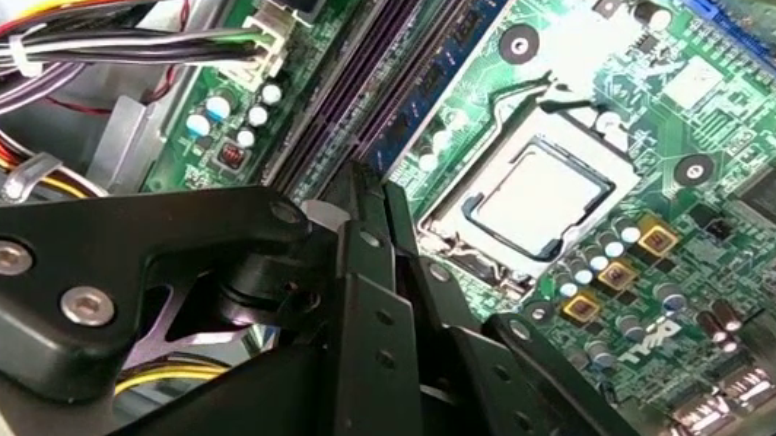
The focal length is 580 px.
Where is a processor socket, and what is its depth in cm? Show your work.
Location: (547, 178)
Edge pixels: (471, 271), (590, 129)
Apparent size = √((590 − 471)² + (271 − 129)²) = 185 px
True size ≈ 6.4 cm
Distance from the camera = focal length × true size ÷ apparent size = 580 × 6.4 ÷ 185 = 20.1 cm
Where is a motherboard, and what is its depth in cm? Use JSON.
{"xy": [566, 89], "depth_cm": 17.9}
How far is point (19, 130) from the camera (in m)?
0.220
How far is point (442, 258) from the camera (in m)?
0.215
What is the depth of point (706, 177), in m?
0.191
